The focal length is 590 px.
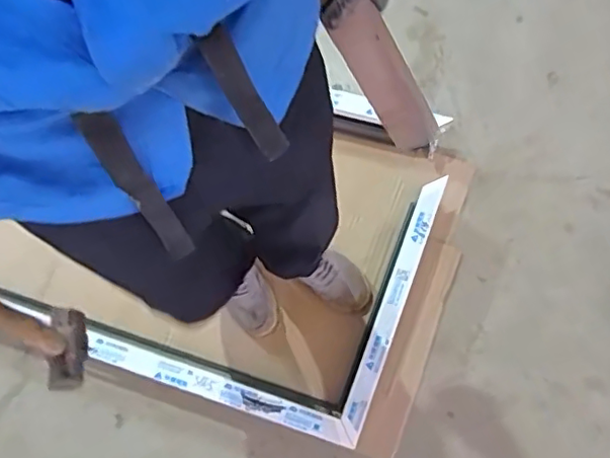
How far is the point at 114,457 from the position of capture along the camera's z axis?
1364 millimetres

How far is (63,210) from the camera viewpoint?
0.507 metres

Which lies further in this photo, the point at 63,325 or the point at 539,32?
the point at 539,32

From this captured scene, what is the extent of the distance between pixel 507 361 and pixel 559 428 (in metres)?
0.179

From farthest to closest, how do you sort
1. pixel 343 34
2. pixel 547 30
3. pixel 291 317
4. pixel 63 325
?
pixel 547 30, pixel 291 317, pixel 63 325, pixel 343 34

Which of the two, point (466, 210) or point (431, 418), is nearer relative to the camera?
point (431, 418)

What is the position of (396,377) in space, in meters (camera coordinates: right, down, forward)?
(0.201, 0.321, 1.253)

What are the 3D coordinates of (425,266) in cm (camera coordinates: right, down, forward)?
(28.1, 8.7, 133.1)

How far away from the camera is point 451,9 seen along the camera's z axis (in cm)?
161.9

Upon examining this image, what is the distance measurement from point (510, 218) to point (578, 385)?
40.4 cm

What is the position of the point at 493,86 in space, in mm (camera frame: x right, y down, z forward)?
(492, -368, 1496)

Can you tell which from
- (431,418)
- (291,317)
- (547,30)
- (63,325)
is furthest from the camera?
(547,30)

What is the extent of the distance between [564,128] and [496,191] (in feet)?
0.828

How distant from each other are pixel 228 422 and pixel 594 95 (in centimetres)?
116.6

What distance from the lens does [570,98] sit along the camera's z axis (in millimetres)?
1432

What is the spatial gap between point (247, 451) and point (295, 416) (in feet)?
0.501

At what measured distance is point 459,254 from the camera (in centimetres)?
133.0

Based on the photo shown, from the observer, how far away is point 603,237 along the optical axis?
4.216 ft

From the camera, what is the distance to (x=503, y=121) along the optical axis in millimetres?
1448

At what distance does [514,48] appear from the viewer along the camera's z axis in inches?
60.46

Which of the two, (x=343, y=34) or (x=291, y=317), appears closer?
(x=343, y=34)

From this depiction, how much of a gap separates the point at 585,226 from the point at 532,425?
474 millimetres

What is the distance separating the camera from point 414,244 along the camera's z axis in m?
1.275
